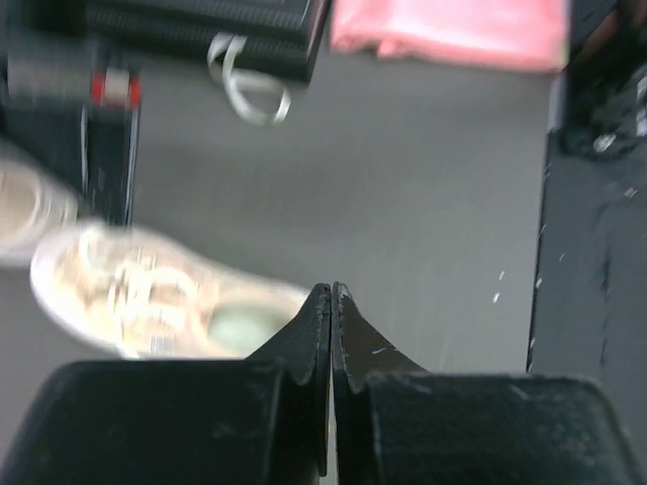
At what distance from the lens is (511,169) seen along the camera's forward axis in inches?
14.79

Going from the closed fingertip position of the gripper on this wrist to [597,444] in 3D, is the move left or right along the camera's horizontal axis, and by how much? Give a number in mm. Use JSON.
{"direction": "right", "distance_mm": 20}

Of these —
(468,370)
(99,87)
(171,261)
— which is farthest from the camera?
(468,370)

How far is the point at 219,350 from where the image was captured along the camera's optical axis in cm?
27.3

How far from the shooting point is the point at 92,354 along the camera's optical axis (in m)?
0.339

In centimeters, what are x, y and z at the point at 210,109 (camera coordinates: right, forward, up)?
(-11.6, 38.5, 13.1)

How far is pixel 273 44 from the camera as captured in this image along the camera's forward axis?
1.125 ft

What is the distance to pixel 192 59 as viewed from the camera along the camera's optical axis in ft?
1.277

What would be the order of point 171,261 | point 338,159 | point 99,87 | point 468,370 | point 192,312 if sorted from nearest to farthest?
1. point 99,87
2. point 192,312
3. point 171,261
4. point 468,370
5. point 338,159

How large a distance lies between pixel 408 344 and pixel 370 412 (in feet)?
1.067

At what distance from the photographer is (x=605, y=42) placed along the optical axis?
34.9 cm

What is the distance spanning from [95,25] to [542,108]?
44.1 centimetres

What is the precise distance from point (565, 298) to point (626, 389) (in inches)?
3.46

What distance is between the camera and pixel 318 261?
0.357 metres

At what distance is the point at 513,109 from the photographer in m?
0.388

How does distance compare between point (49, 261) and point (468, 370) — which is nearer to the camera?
point (49, 261)

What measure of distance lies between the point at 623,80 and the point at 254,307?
0.389m

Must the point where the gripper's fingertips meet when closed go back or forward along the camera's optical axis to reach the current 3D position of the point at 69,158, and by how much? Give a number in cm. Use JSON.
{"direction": "forward", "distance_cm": 4.9}

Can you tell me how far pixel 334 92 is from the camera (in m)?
0.390

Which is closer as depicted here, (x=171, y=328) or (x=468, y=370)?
(x=171, y=328)

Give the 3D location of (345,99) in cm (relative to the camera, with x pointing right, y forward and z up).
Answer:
(1.6, 38.9, 14.2)

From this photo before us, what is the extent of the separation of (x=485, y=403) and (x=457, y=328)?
33.7 cm

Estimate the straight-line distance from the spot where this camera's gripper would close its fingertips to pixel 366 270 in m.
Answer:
0.210

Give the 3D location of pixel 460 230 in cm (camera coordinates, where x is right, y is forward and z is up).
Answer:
(12.2, 36.4, 1.1)

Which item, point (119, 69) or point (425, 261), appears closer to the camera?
point (119, 69)

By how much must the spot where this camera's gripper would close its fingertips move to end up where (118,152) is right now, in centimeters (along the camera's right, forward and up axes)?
(-10.9, 5.3, 6.6)

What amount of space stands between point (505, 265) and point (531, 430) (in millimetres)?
359
